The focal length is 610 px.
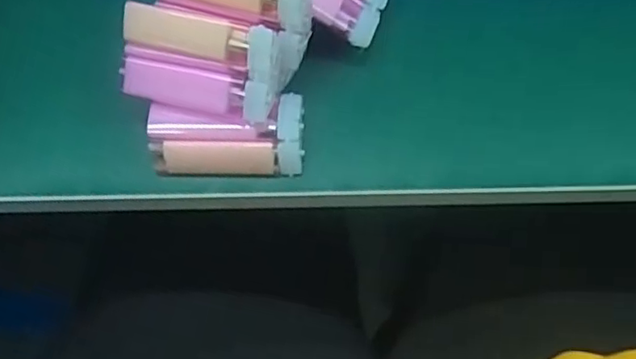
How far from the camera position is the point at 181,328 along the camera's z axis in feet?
1.330

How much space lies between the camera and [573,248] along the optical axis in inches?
14.45

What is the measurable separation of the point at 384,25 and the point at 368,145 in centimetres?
6.5

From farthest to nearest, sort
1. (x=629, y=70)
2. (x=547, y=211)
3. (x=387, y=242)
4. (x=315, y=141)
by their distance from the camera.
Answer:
(x=387, y=242) → (x=547, y=211) → (x=629, y=70) → (x=315, y=141)

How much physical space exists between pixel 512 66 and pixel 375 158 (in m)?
0.087

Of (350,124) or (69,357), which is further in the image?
(69,357)

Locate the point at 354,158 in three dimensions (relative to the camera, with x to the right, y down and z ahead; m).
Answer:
(0.017, -0.010, 0.287)

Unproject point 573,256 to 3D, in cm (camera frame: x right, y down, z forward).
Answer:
(15.3, 4.6, 36.7)

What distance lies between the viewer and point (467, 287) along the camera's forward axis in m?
0.390

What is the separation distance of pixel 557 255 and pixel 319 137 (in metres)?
0.178

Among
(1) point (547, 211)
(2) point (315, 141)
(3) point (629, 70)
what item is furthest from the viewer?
(1) point (547, 211)

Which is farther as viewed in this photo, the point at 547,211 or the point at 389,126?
the point at 547,211

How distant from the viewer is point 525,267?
377 millimetres

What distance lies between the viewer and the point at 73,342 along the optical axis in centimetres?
38.0

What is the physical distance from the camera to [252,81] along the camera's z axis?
0.251m

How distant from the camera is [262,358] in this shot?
0.433 metres

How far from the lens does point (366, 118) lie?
0.297 metres

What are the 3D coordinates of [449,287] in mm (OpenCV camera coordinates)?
(85, 70, 395)

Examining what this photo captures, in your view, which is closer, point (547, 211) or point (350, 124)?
point (350, 124)

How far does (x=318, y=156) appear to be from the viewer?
283mm

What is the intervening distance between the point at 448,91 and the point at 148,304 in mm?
240

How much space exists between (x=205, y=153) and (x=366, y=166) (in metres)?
0.074
